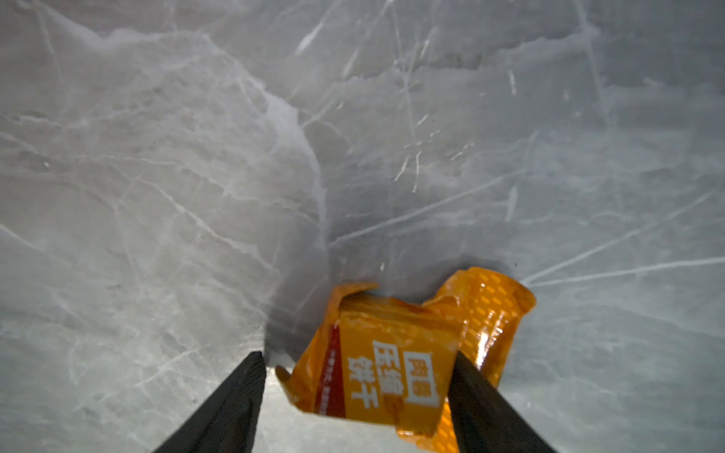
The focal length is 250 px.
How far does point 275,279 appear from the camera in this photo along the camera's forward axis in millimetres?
96

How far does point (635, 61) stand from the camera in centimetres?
8.1

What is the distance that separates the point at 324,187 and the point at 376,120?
1.10 inches

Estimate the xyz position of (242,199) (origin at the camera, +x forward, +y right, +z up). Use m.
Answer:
(0.092, -0.040, 0.007)

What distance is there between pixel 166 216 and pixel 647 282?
17.5cm

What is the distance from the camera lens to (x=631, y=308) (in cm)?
9.2

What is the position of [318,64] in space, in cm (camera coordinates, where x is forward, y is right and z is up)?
(8.5, -1.2, 4.8)

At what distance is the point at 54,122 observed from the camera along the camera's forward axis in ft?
0.30

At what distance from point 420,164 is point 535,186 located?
0.131 feet

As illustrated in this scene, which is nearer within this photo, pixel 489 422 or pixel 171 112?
pixel 489 422

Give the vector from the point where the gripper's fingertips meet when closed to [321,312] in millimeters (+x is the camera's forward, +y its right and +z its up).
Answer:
(2, -11, 18)

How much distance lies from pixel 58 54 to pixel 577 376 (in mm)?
217

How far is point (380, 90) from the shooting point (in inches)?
3.35

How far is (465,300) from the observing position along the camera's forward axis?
8.8 centimetres

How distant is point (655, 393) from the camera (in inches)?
3.77

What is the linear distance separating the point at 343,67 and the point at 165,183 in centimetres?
7.4

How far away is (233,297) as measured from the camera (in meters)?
0.10

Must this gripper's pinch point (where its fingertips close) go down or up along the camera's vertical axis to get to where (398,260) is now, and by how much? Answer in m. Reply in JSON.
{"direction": "up", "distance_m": 0.036}

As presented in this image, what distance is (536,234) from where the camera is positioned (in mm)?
89

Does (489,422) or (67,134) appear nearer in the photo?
(489,422)

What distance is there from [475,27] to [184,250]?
4.89 inches

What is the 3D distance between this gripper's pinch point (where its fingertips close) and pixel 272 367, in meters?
0.03

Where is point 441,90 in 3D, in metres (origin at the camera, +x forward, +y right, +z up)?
(0.084, 0.029, 0.040)

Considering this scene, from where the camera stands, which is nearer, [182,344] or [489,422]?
[489,422]

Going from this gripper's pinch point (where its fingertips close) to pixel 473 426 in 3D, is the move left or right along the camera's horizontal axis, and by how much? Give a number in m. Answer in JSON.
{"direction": "right", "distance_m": 0.037}
